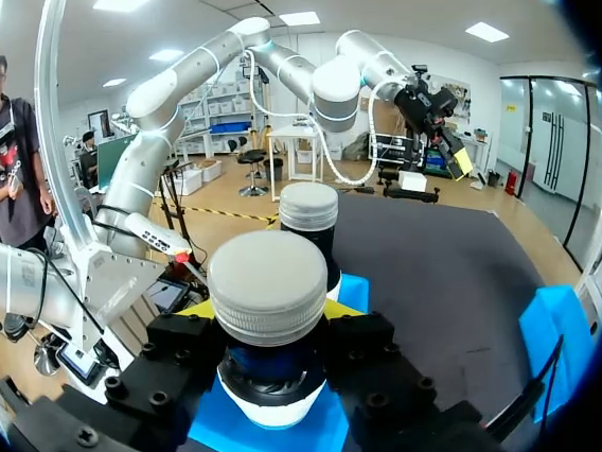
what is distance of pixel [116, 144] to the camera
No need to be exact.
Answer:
About 70 cm
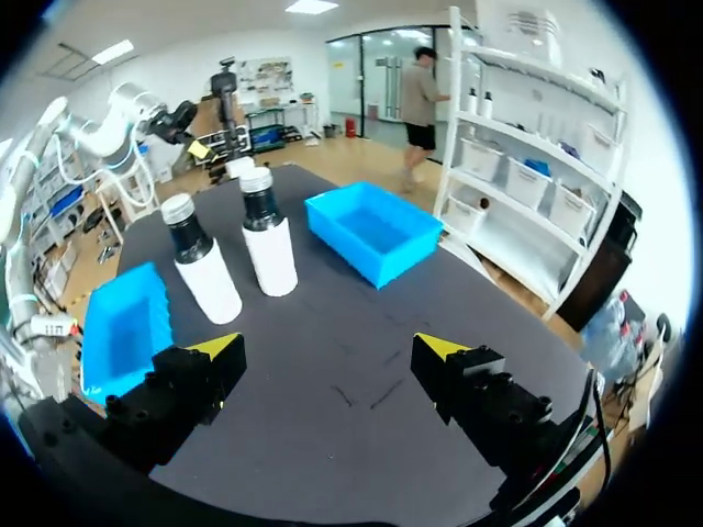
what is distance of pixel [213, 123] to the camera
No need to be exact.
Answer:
About 301 cm
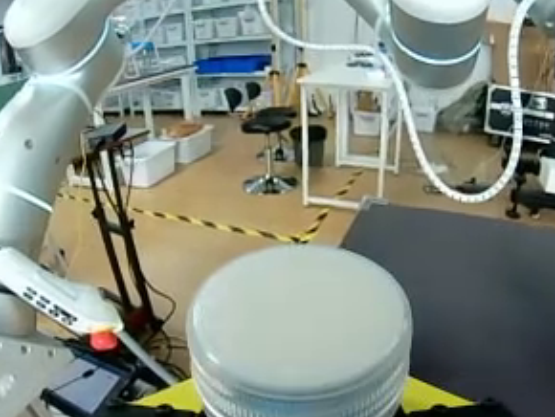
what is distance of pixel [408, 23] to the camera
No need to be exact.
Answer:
About 33 cm
